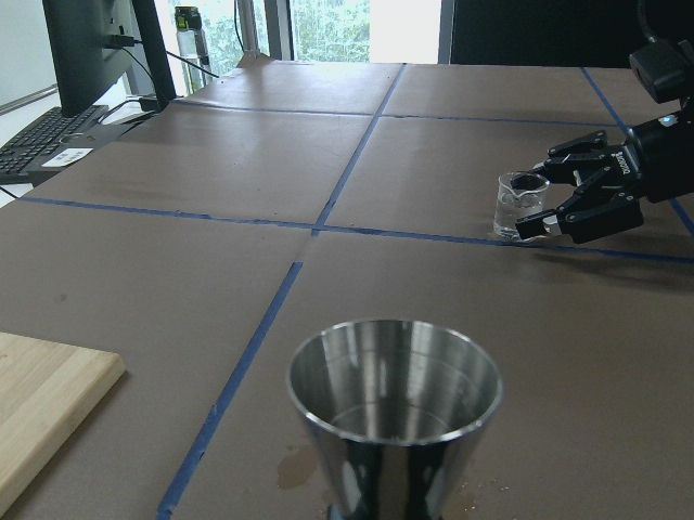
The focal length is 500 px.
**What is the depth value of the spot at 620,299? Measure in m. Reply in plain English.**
0.445 metres from the camera.

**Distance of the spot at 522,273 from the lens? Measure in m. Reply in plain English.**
I'd estimate 0.482 metres.

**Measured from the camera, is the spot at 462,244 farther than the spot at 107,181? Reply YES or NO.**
NO.

